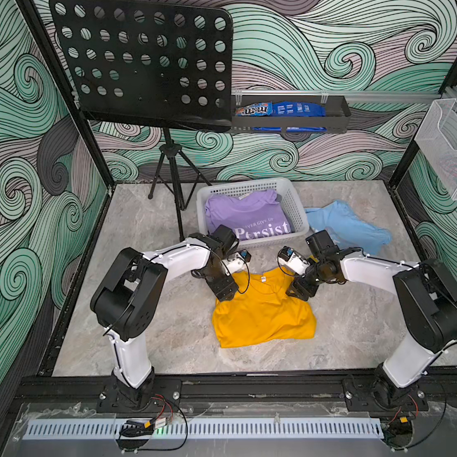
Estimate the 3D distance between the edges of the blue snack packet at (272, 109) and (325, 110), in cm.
16.9
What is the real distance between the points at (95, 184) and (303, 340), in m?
0.93
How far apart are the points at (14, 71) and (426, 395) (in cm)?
131.9
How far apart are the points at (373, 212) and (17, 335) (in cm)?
117.7
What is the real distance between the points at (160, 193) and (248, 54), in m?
0.61
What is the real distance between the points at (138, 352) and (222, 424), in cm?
30.8
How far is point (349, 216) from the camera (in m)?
1.11
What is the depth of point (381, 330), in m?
0.86
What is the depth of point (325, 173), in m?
1.25
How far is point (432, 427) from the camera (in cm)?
70.3
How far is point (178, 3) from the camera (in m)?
0.79
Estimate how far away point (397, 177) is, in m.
1.23
